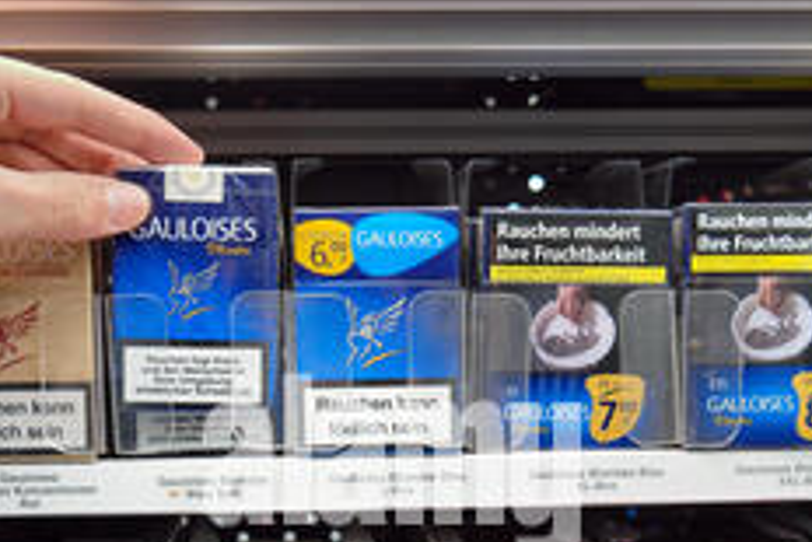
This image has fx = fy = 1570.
> Wider than 2.3 cm? I mean the blue cigarette pack at pixel x=197, y=312. Return a boolean.
true
> please estimate depth for the blue cigarette pack at pixel x=197, y=312
Reply in plain English.
The blue cigarette pack at pixel x=197, y=312 sits about 50.0 cm away.
